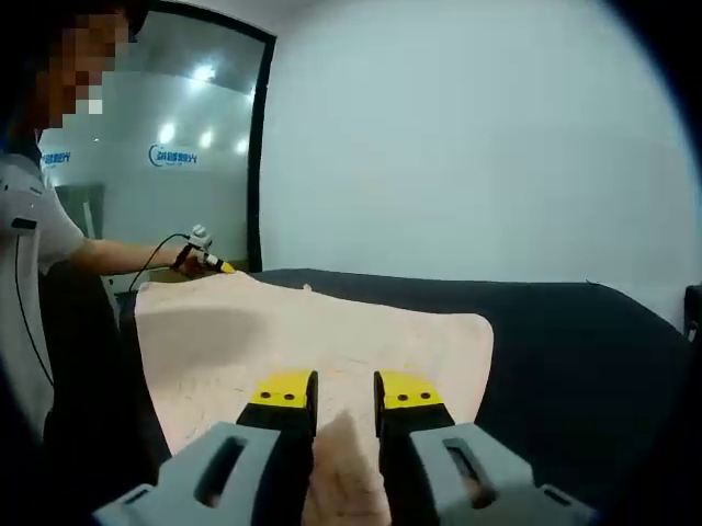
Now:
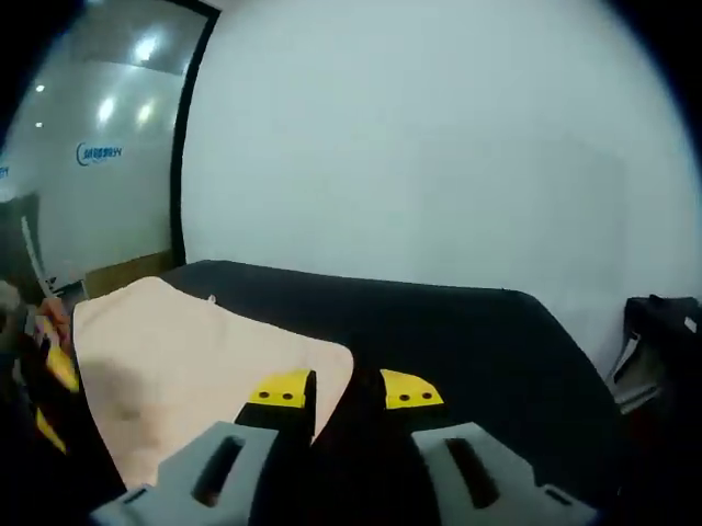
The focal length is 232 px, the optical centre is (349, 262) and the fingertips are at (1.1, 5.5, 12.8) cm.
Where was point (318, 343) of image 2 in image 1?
[443, 318]
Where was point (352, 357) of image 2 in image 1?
[489, 329]
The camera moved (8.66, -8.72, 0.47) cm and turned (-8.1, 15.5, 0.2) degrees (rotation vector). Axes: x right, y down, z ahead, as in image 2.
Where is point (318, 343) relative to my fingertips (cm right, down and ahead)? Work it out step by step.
Match in image 1: (443, 318)
Lens distortion: small
With the camera's turn undone = (443, 318) rotated by (8.1, -15.5, -0.2) degrees = (374, 281)
Parallax in y = 281 - 343 = -62 px
Pixels from centre = 281 - 262 = 19 px
Depth = (focal length * move down - pixels from centre * move ahead) / parallax = (232 * (-8.72) - 19 * 0.47) / (-62) = (-2023.04 - 8.93) / (-62) = -2031.97 / (-62) = 32.8 cm
Right of the camera ≈ -4.6 cm
Down from the camera ≈ 12.0 cm
From the fingertips = (right, down, depth) - fingertips = (-4.6, 12.0, 32.8) - (1.1, 5.5, 12.8) = (-5.7, 6.5, 20.0) cm
If I closed now, would that point be between the fingertips? no
